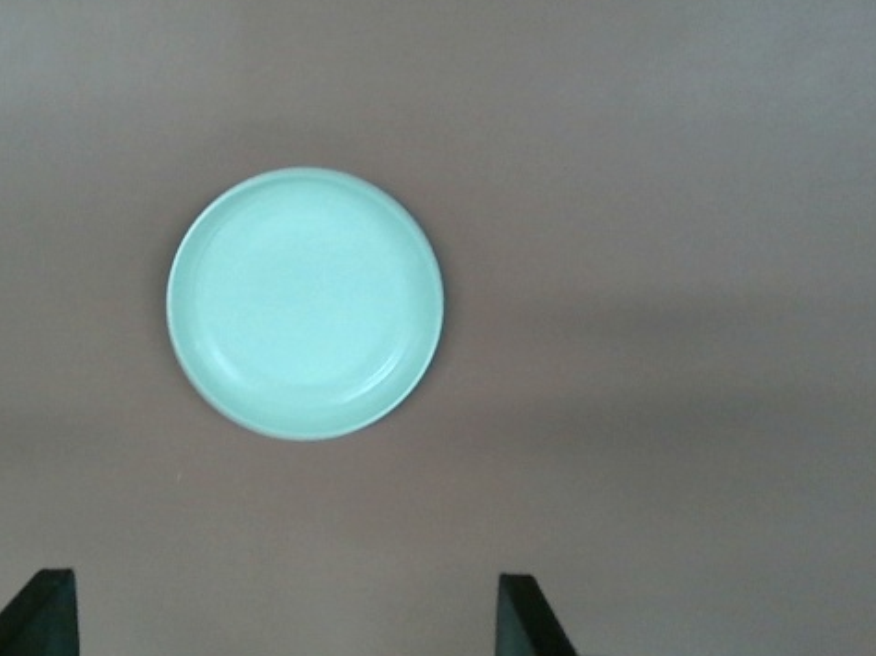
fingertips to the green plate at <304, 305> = 38.0 cm
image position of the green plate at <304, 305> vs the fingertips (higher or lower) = higher
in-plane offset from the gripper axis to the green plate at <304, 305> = left 1.3 cm / up 3.4 cm
